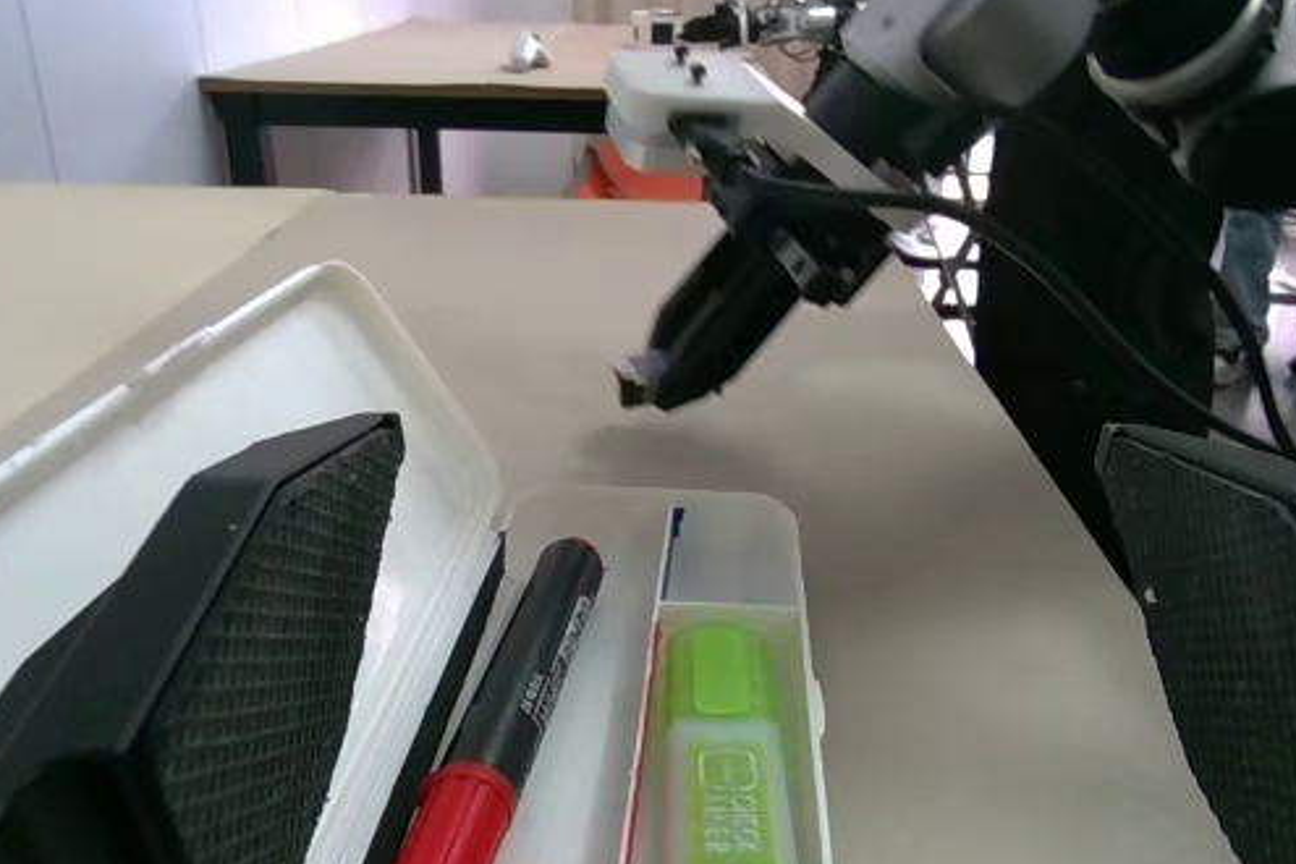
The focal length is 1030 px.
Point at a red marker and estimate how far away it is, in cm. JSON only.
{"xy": [459, 831], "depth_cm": 19.3}
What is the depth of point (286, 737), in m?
0.074
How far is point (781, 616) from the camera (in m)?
0.252
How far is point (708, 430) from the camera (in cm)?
38.7
